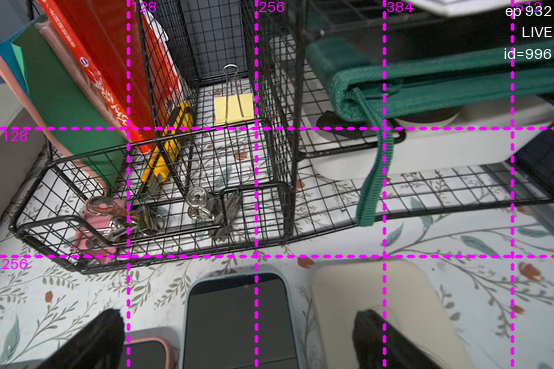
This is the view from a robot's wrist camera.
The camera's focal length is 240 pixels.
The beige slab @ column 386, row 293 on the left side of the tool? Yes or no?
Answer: No.
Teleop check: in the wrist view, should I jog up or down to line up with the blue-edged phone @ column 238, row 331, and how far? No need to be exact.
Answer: Down by 65 mm.
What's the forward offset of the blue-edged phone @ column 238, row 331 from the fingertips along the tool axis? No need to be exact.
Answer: 40 mm.
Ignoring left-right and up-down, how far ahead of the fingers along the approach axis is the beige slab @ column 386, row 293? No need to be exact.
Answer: 56 mm.
